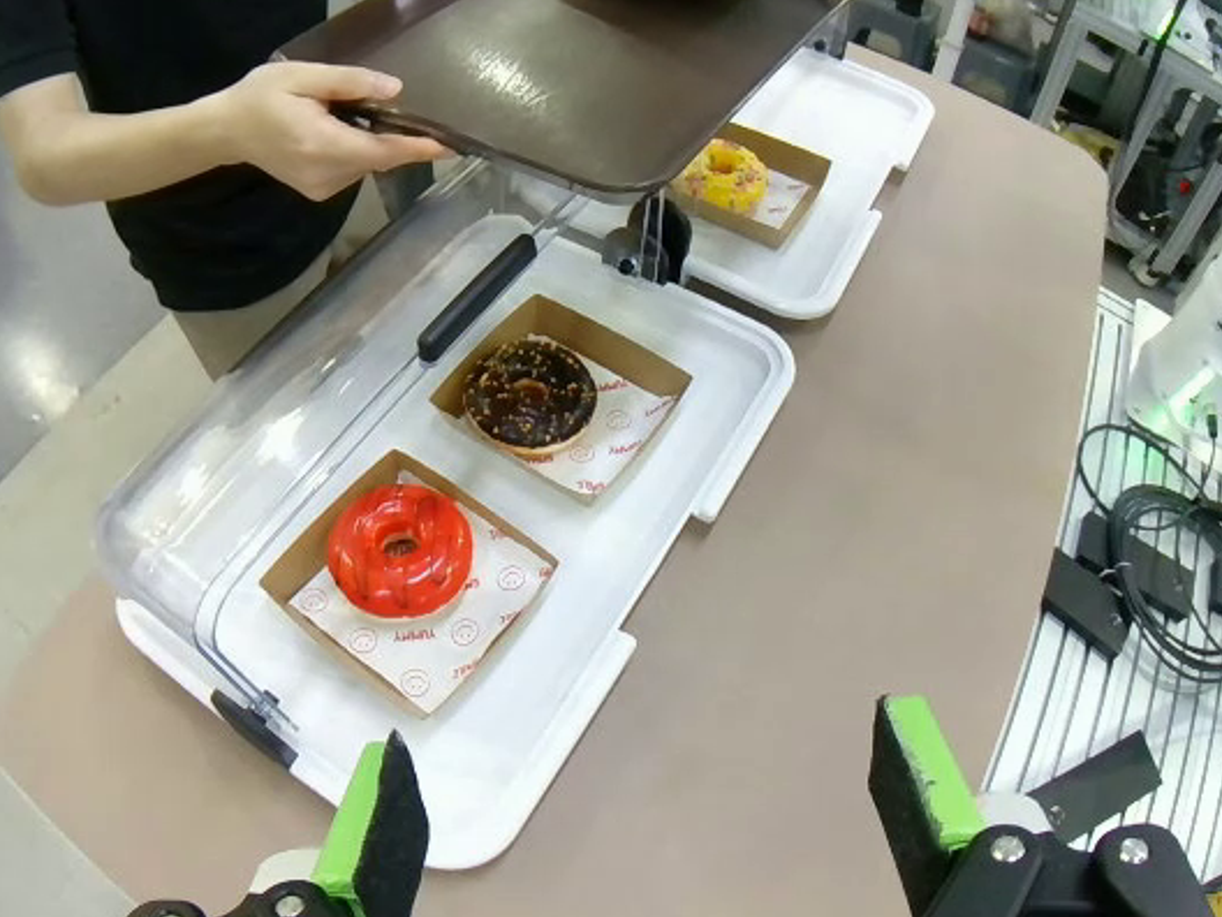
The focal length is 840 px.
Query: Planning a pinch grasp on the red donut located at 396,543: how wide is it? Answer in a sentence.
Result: The breadth of the red donut located at 396,543 is about 8.8 centimeters.
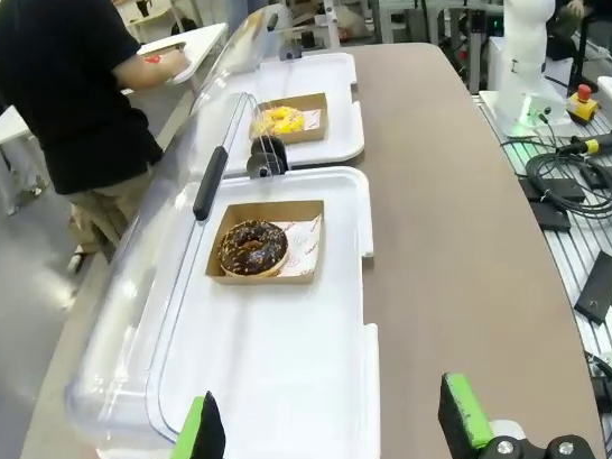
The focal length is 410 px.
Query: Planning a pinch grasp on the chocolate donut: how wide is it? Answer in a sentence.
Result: The breadth of the chocolate donut is about 8.8 centimeters.
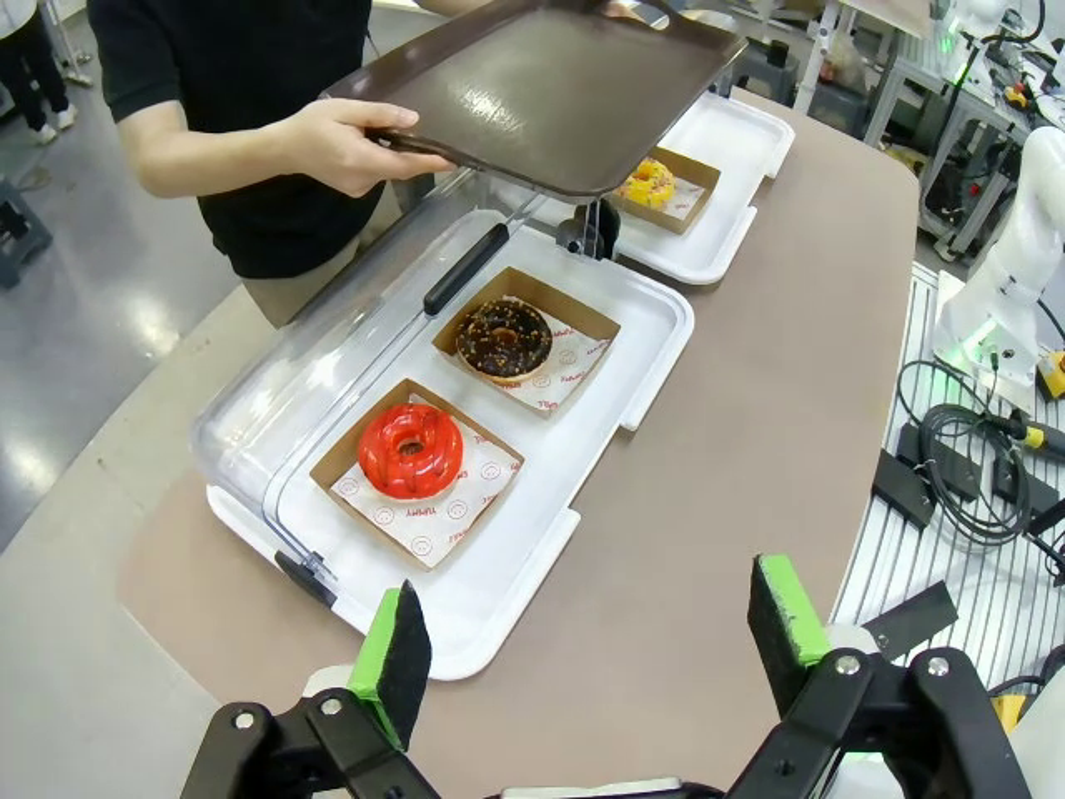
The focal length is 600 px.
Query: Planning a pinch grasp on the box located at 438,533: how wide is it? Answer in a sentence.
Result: The breadth of the box located at 438,533 is about 13.9 centimeters.
